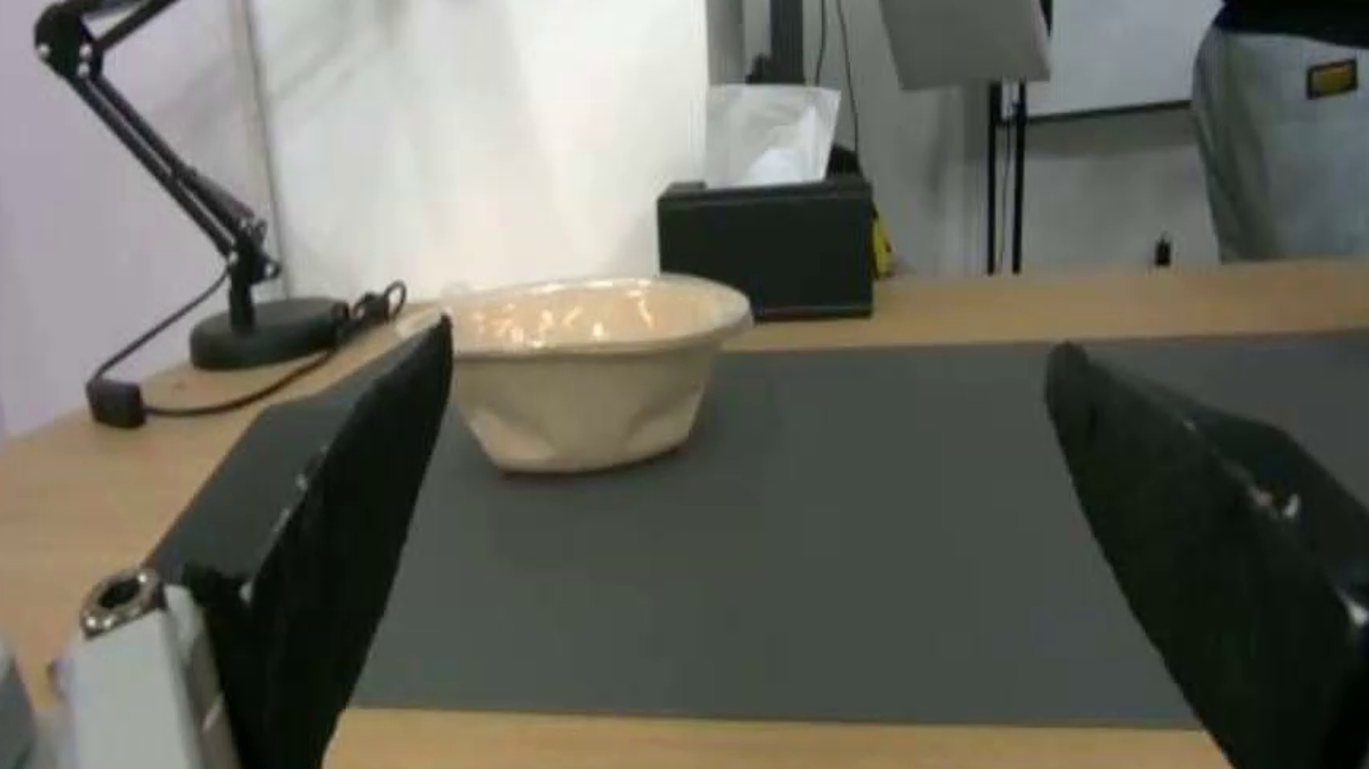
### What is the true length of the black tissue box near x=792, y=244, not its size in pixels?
Around 19.4 cm.

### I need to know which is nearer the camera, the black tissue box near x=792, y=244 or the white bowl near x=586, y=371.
The white bowl.

